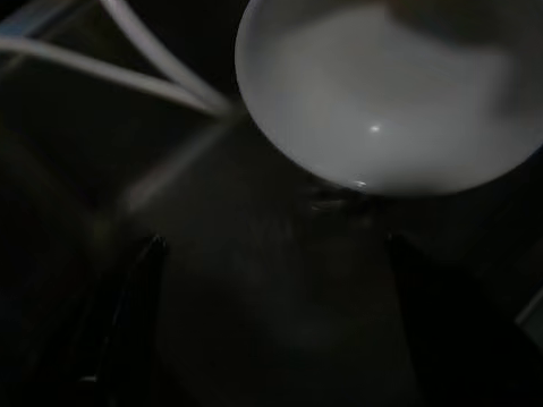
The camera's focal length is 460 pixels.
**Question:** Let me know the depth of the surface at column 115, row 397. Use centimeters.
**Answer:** Close to 7.2 centimeters.

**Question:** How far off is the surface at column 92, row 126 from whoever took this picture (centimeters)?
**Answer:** The camera is 37.9 centimeters from the surface at column 92, row 126.

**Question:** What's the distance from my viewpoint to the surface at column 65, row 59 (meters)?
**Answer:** About 0.337 meters from the camera.

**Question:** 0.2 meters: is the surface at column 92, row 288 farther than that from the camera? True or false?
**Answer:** false

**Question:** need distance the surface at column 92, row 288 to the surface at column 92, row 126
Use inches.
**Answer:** They're about 13.0 inches apart.

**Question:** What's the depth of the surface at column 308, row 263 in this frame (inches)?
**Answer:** 15.4 inches or so.

